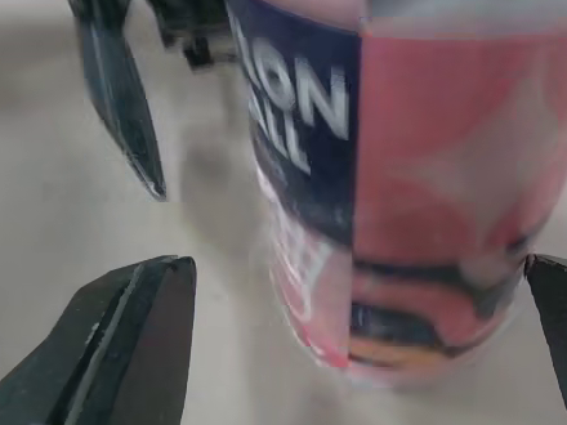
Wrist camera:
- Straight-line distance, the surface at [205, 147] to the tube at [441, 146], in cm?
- 13.0 cm
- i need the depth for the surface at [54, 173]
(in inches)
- 7.0 in
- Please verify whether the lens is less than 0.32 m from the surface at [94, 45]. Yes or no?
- yes
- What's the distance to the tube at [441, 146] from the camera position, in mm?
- 67 mm
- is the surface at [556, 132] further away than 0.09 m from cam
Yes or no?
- no
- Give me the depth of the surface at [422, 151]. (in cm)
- 6.8 cm
